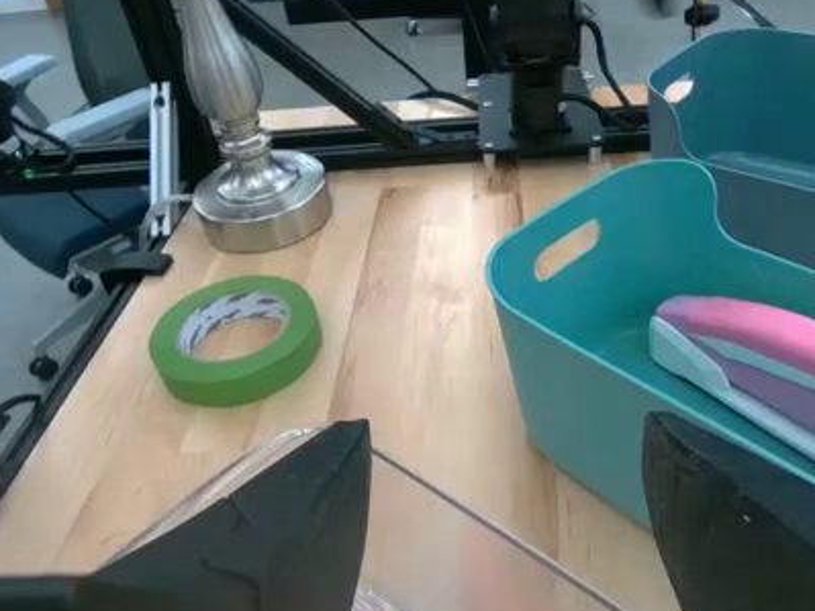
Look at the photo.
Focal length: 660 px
Operator: Scanning the camera image from right to left, does the green tape roll show up later than the gripper?
Robot: yes
Operator: Pulling the green tape roll toward the side edge of the photo it's closest to: right or left?
Robot: left
